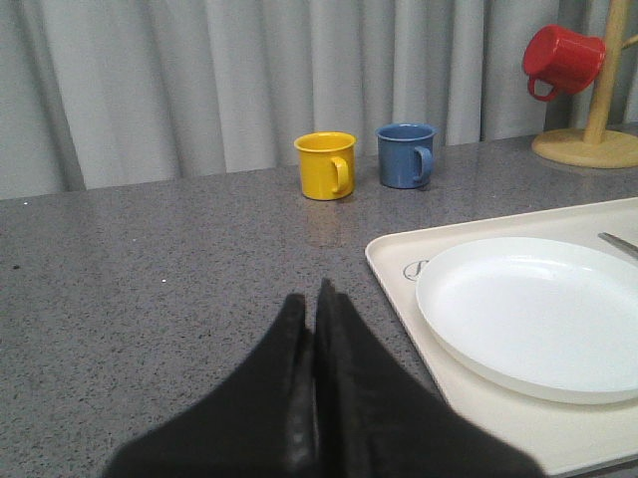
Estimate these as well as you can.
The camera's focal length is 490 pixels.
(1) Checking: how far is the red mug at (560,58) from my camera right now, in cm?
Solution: 61.3 cm
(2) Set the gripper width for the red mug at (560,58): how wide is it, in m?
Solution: 0.095 m
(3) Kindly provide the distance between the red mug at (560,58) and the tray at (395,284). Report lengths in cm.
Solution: 39.1 cm
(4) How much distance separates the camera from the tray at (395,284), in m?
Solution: 0.432 m
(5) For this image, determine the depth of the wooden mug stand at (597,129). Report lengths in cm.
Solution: 69.3 cm
